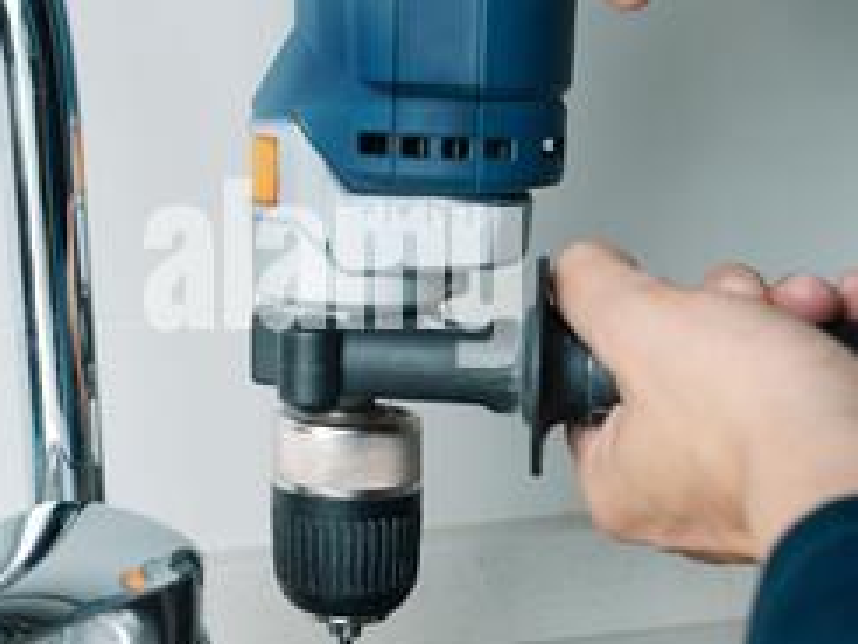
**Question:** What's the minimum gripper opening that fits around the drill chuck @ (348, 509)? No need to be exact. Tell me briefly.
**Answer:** Roughly 43 mm.

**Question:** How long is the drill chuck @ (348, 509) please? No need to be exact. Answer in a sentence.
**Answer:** It comes to about 62 mm.

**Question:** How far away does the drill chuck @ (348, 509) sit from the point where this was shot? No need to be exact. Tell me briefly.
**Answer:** Somewhere near 925 mm.

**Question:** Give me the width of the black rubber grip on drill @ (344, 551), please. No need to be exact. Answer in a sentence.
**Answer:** It's about 43 mm across.

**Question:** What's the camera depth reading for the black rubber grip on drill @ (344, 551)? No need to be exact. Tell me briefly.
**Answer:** Roughly 925 mm from the viewpoint.

